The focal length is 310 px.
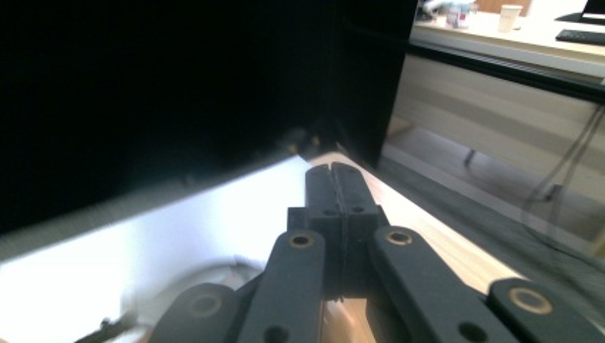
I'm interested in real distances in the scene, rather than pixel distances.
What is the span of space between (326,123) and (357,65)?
272 millimetres

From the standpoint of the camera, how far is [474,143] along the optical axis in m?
1.443

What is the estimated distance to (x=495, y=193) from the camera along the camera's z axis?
5.207 ft

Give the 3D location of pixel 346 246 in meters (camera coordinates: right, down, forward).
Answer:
(0.011, 0.019, 0.080)

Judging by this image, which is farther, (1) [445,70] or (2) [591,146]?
(1) [445,70]

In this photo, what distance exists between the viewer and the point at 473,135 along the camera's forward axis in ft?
4.693

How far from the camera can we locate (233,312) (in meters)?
0.053

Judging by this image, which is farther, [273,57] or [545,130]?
[545,130]

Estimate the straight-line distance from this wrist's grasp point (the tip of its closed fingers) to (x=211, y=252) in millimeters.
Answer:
380

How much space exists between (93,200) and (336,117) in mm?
966

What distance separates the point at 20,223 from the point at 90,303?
0.844m

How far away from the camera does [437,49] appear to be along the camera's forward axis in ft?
3.399

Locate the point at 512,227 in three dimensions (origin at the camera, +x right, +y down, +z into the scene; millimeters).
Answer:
(960, 258, 1400)

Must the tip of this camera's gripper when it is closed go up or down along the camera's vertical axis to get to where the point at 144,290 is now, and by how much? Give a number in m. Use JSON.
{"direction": "down", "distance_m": 0.148}

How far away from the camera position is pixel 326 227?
79 millimetres

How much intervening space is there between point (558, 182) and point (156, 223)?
1460 mm

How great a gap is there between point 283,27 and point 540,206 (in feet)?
4.797

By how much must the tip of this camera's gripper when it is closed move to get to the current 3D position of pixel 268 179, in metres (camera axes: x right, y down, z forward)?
(-0.071, 0.009, 0.477)

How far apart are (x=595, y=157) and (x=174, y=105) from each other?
4.820 feet

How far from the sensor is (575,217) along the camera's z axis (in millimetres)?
1429

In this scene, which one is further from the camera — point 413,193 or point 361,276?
point 413,193

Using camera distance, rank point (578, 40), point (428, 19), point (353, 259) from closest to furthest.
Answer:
1. point (353, 259)
2. point (578, 40)
3. point (428, 19)

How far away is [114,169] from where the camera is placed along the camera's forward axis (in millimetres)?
1000

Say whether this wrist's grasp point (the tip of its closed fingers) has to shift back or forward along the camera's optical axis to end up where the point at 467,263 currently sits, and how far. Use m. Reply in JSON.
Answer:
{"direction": "forward", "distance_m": 0.333}

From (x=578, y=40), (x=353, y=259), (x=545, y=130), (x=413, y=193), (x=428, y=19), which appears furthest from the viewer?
(x=413, y=193)

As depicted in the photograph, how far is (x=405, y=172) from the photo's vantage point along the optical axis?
1.757 m

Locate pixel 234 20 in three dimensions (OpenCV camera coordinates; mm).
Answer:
(-202, -452, 930)
